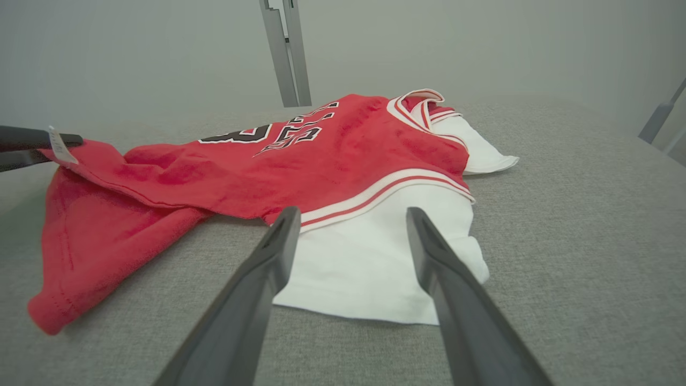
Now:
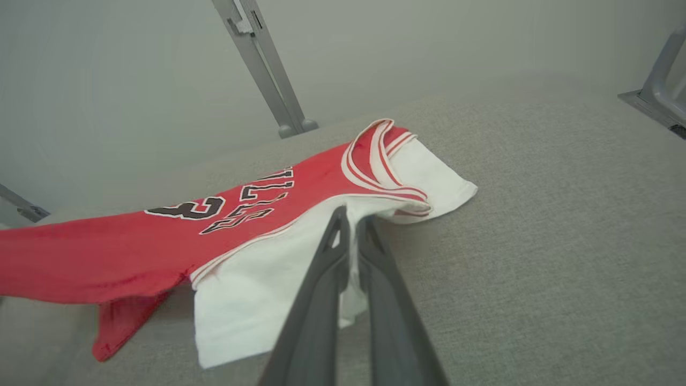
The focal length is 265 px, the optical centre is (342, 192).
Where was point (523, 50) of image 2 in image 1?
[528, 89]
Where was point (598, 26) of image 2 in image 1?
[598, 83]
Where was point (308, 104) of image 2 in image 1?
[317, 93]
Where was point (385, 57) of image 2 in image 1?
[402, 64]
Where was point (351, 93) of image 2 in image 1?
[362, 92]
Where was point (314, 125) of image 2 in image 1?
hidden
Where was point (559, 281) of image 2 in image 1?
[580, 248]
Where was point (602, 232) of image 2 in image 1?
[619, 214]
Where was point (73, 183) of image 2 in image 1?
[47, 119]
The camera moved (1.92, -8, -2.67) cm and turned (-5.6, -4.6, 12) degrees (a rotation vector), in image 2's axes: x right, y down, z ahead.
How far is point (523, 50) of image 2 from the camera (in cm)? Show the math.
Same point in image 1: (528, 89)
Lens distortion: small
Corrected for the turn = (528, 89) rotated by (5.6, 4.6, -12) degrees = (541, 7)
Parallax in y = 7 - 50 = -43 px
Pixels from centre = 7 - 192 = -185 px
Depth = (focal length · move down - pixels from centre · move ahead) / parallax = (265 · (-8) - (-185) · (-2.67)) / (-43) = (-2120 - 493.95) / (-43) = -2613.95 / (-43) = 60.8 cm
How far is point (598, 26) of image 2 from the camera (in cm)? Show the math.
Same point in image 1: (598, 83)
Lens distortion: too large to triangulate
Depth by eye ≈ 57.6 cm
